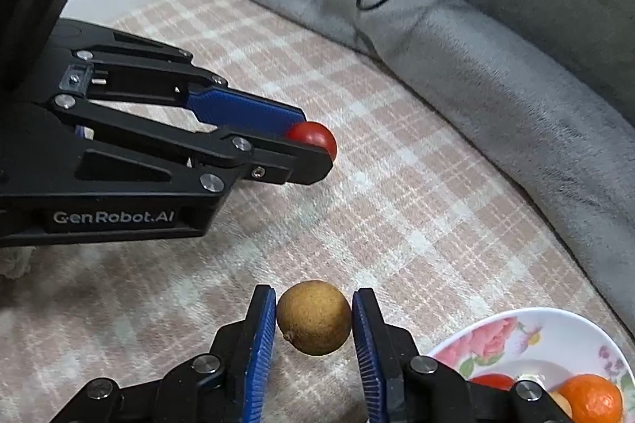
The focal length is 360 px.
> How wide should I open the fingers to get around the small tan-brown round fruit at pixel (314, 315)? (Unit: inches) Leave out the unit.
1.0
> how far between the flowered white plate at pixel (542, 343) and the small tan-brown round fruit at pixel (314, 315)
(Unit: inches) Leave out the unit.
4.8
